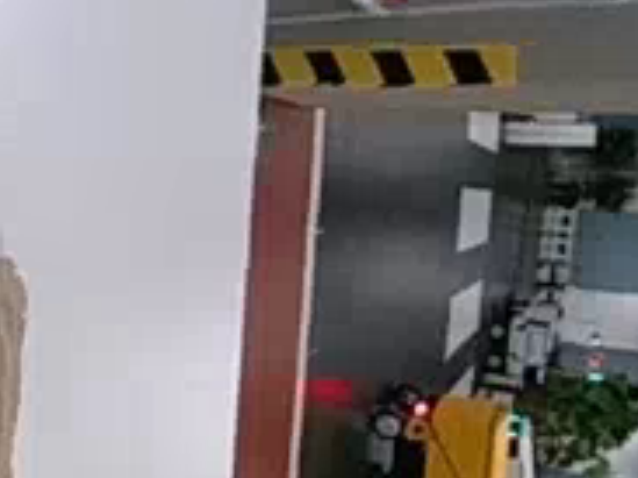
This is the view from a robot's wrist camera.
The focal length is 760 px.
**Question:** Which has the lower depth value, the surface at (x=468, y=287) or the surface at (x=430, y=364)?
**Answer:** surface at (x=430, y=364)

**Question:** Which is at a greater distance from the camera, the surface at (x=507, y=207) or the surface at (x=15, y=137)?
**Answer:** surface at (x=507, y=207)

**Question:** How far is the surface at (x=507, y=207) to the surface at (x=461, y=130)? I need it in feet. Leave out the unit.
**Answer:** 11.6

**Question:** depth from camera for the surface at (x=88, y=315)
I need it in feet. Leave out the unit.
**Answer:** 1.1

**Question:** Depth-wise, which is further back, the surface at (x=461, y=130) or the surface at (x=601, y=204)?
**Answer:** surface at (x=601, y=204)

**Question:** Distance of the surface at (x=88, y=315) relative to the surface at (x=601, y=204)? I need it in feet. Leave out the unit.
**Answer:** 45.4

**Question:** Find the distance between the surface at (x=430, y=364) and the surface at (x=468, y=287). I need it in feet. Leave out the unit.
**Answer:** 5.0

